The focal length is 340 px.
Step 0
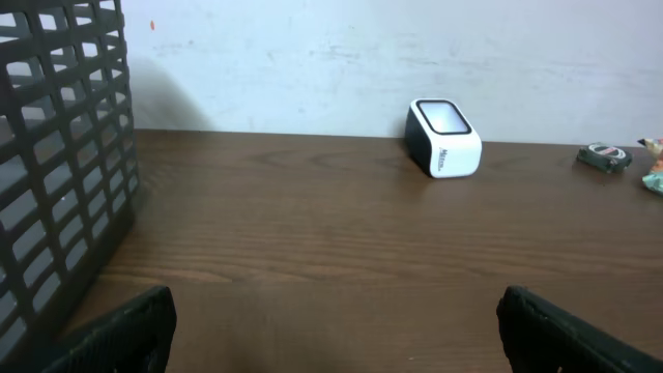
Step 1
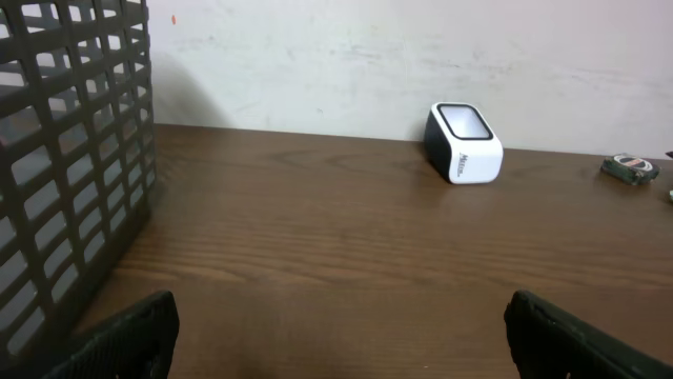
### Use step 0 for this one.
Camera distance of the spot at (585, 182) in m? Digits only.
0.548

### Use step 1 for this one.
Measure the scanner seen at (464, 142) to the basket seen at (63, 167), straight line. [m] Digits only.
0.446

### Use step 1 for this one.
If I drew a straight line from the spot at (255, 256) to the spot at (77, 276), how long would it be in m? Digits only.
0.144

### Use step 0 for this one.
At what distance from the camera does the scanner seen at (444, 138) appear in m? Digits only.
0.486

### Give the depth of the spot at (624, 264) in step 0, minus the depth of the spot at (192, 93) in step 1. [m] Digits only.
-0.184

